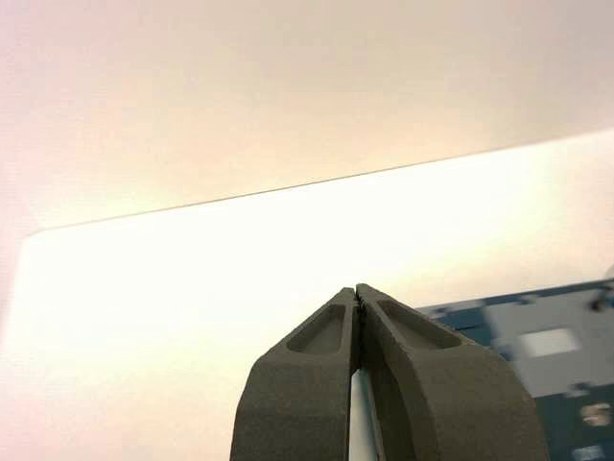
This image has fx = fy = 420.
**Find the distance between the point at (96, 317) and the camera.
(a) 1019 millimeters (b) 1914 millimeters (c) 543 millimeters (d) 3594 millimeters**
(c)

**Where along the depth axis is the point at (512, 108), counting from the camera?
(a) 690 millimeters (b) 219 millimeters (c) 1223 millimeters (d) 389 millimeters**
(a)

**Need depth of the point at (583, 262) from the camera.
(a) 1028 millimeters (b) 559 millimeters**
(b)

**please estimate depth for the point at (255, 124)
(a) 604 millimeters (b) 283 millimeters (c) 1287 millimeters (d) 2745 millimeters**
(a)

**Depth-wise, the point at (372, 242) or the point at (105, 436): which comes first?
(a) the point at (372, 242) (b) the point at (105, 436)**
(b)

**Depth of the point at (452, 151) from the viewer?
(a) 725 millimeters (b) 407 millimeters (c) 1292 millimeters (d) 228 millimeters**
(a)

